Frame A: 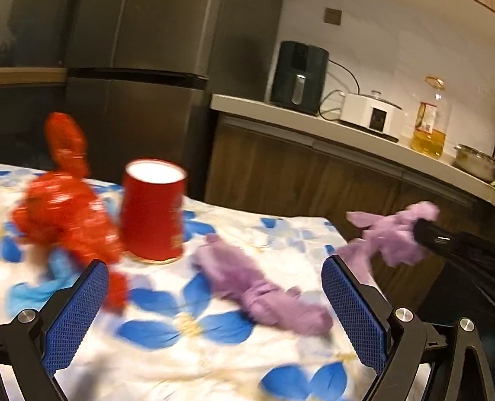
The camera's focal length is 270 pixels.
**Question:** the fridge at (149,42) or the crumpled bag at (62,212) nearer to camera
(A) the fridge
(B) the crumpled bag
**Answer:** (B)

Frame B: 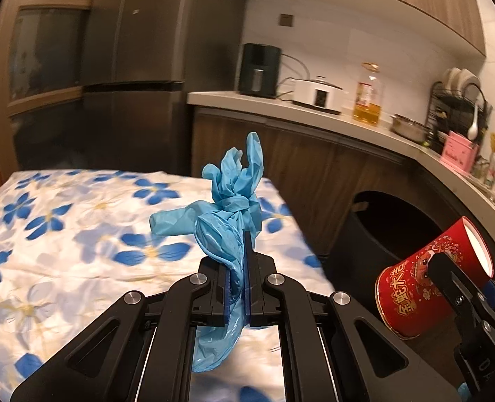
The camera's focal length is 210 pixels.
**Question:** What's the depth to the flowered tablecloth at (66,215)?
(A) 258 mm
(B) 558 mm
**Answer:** (A)

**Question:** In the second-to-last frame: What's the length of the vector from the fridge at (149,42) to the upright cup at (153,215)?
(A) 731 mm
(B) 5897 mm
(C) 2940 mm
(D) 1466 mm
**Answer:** (A)

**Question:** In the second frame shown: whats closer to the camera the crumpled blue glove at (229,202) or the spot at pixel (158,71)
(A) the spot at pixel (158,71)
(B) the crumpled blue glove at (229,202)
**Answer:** (B)

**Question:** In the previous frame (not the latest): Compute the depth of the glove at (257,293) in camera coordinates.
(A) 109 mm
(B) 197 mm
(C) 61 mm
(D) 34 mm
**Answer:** (B)

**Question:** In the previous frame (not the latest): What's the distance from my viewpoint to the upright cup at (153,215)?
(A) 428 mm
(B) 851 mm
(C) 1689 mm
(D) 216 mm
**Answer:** (D)

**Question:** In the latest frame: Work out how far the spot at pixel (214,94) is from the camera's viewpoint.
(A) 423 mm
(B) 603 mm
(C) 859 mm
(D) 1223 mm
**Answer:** (C)

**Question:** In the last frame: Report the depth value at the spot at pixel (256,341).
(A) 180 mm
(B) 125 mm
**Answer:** (A)

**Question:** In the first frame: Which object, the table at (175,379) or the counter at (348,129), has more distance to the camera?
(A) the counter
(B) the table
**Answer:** (A)

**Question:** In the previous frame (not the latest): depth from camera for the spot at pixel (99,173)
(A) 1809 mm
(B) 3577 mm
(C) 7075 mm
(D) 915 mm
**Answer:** (D)

